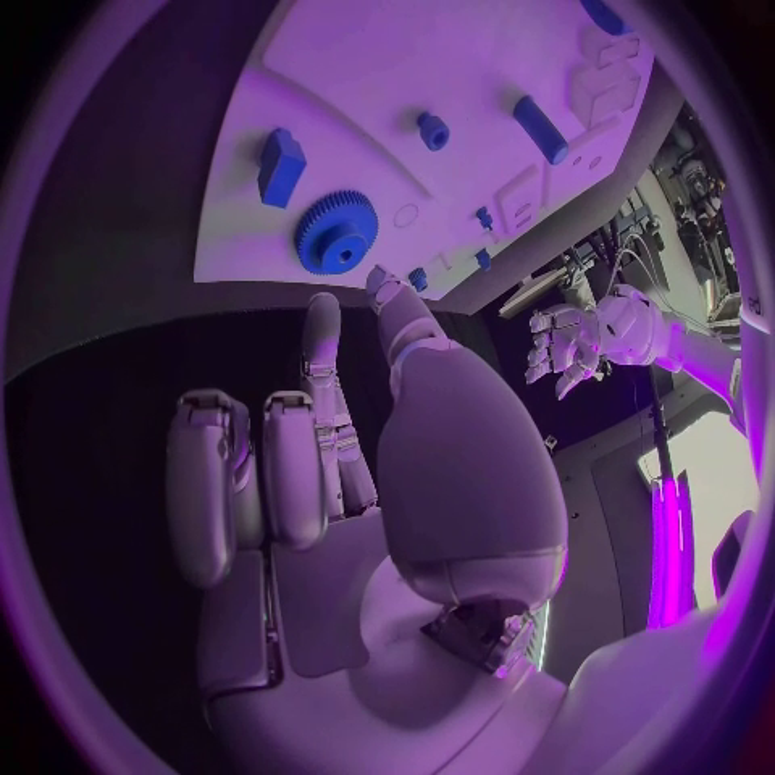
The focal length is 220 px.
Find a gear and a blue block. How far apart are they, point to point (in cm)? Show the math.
Gear: pixel (335, 234), depth ≈ 12.4 cm
Blue block: pixel (283, 162), depth ≈ 6.3 cm
Offset in the image plane ≈ 1.1 cm
Depth offset = 12.4 − 6.3 = 6.1 cm
Straight-line distance = √(offset in the image plane² + depth offset²) = √(1.1² + 6.1²) = 6.2 cm
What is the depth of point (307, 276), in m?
0.172
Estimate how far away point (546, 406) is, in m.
2.157
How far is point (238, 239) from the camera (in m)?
0.106
